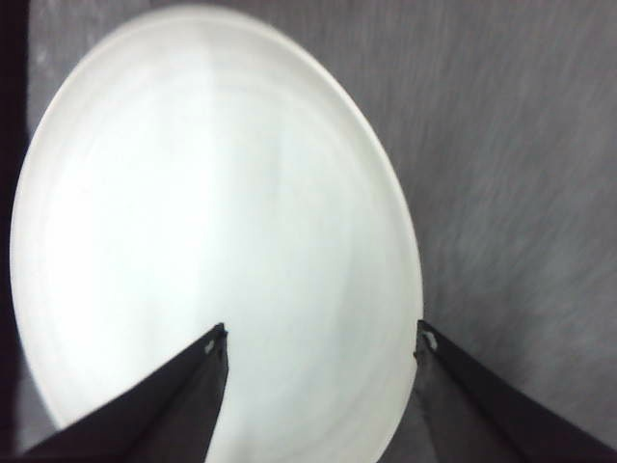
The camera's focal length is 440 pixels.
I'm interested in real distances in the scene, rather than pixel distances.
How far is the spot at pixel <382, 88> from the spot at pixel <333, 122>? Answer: 0.9in
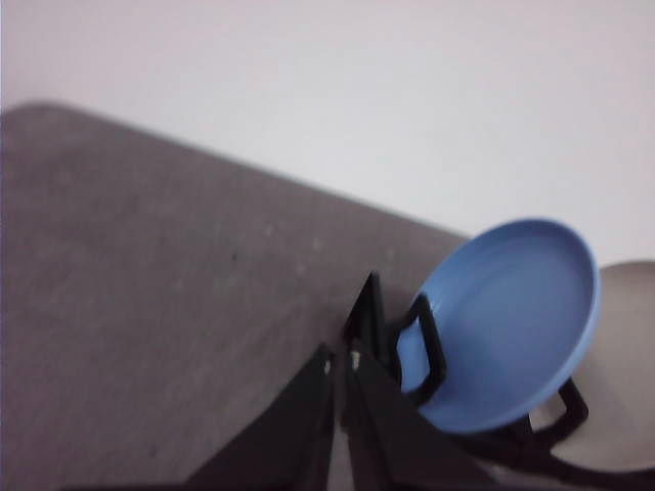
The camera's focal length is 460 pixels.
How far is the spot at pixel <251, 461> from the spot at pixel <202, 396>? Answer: 12.3in
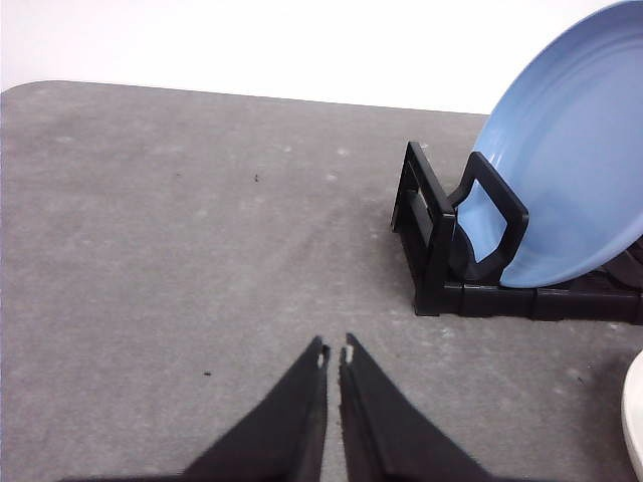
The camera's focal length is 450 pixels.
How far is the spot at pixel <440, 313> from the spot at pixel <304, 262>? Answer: 4.3in
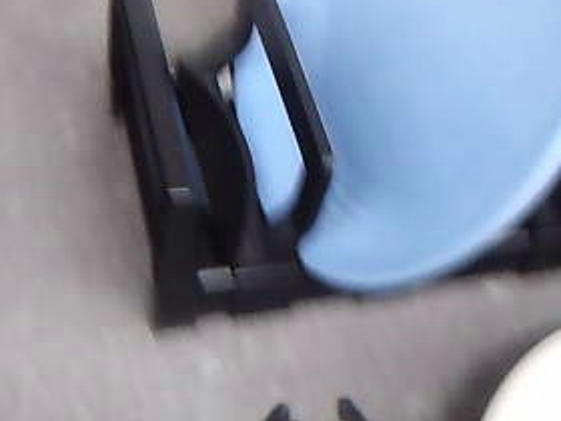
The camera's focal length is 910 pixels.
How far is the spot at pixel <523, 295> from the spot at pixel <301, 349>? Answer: 4.0in
